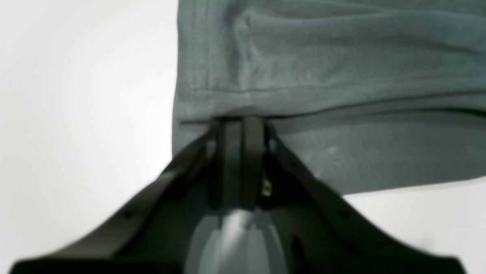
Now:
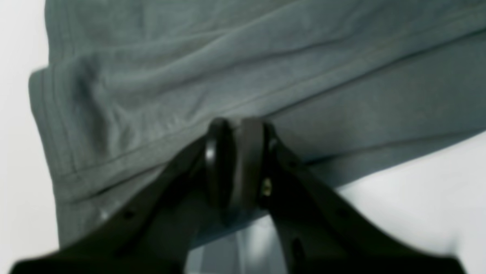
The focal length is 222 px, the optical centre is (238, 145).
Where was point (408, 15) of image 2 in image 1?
out of view
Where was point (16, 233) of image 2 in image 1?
[96, 216]
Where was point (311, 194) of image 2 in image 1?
on the gripper
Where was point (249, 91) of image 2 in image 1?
[393, 158]
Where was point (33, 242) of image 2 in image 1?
hidden
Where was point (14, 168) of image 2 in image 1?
[116, 143]
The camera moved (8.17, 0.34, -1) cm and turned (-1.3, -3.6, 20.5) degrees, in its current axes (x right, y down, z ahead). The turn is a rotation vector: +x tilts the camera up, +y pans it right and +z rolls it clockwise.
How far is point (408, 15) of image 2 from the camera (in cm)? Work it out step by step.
In image 1: out of view, so can't triangulate
Depth by eye ~ 11.7 cm
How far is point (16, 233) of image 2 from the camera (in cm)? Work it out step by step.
In image 1: (96, 216)
Lens distortion: small
With the camera's turn undone = (96, 216) rotated by (1.3, 3.6, -20.5) degrees = (147, 249)
Parallax in x = 147 - 16 = 131 px
Pixels from centre = 147 - 238 = -91 px
Depth = (focal length * move right - pixels from centre * move ahead) / parallax = (222 * 8.17 - (-91) * (-1)) / 131 = (1813.74 - 91) / 131 = 1722.74 / 131 = 13.2 cm
